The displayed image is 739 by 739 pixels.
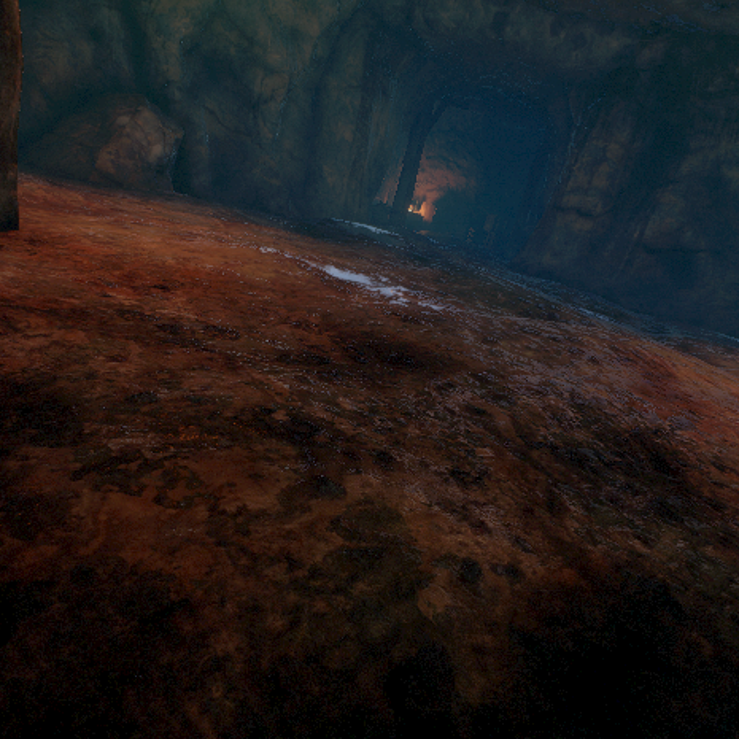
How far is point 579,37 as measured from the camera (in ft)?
36.0

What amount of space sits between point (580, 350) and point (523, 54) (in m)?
10.4

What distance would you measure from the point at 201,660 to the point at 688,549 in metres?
1.69

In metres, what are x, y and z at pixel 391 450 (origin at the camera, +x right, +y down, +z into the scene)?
(0.09, 0.31, 1.86)

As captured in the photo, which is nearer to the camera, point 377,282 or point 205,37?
point 377,282

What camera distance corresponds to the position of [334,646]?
103 centimetres

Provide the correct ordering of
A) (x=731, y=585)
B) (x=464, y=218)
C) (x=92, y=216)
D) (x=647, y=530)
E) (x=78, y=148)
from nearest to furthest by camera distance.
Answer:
(x=731, y=585)
(x=647, y=530)
(x=92, y=216)
(x=78, y=148)
(x=464, y=218)

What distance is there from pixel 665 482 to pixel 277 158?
12305 mm

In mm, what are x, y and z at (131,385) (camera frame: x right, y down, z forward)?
(-891, 67, 1941)

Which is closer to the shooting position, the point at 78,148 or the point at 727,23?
the point at 78,148

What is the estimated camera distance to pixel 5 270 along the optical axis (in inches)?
114

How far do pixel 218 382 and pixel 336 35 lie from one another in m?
12.6

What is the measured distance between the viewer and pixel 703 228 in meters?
11.2

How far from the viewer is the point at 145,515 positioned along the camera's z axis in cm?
124

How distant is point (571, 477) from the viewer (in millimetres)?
2112

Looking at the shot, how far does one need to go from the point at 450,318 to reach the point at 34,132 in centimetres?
780

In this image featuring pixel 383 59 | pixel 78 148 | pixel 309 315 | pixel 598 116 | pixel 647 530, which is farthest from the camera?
pixel 383 59

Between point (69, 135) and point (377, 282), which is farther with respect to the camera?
point (69, 135)

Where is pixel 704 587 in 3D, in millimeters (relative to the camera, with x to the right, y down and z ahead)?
(1077, 701, 1552)

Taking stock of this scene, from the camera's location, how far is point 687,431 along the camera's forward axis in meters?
3.03

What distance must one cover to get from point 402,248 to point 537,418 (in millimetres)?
8016

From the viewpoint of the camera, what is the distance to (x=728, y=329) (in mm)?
10197

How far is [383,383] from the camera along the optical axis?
2622 millimetres
